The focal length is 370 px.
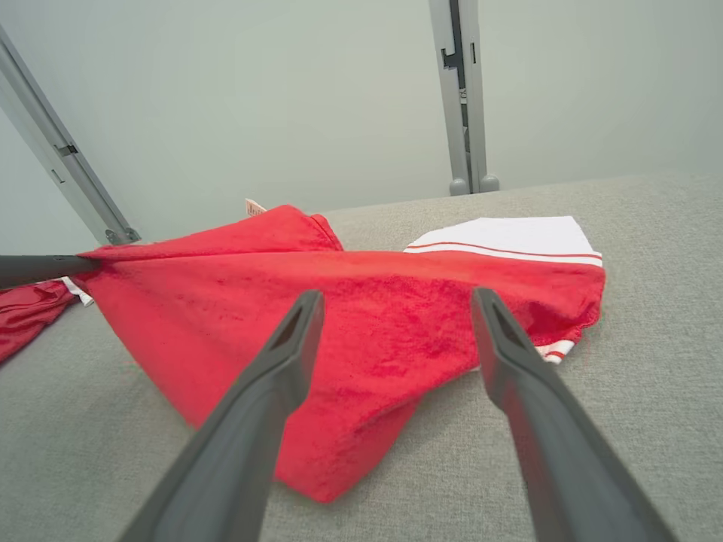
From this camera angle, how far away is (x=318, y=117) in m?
0.84

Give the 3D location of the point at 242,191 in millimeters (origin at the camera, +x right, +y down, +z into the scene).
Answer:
(-315, -211, 1003)

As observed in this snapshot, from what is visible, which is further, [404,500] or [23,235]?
[23,235]

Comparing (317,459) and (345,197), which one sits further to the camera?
(345,197)

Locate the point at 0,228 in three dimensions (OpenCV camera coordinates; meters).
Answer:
(-0.788, -0.093, 0.817)

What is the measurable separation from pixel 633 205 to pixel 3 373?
0.71 m

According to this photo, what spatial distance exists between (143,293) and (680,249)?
0.44 meters

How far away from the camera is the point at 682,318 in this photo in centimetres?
24.3

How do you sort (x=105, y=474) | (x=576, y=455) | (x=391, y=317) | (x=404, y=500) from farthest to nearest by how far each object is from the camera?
1. (x=105, y=474)
2. (x=391, y=317)
3. (x=404, y=500)
4. (x=576, y=455)

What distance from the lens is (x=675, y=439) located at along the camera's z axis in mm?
189

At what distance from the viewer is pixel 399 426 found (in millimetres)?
230

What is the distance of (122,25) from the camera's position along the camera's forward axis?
2.676 ft

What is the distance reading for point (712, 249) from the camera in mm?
288

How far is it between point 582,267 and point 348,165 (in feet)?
2.34

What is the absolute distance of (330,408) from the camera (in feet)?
0.71

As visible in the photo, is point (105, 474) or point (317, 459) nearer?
point (317, 459)

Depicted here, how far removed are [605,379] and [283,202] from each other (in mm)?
886

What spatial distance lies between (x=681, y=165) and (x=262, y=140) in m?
0.92

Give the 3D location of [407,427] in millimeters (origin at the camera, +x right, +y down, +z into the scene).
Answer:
(29, 100, 237)

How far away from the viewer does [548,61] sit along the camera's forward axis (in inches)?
26.37

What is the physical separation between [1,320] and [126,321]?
0.30 meters

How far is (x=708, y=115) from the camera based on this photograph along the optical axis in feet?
2.09

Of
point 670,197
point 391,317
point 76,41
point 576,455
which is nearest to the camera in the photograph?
point 576,455
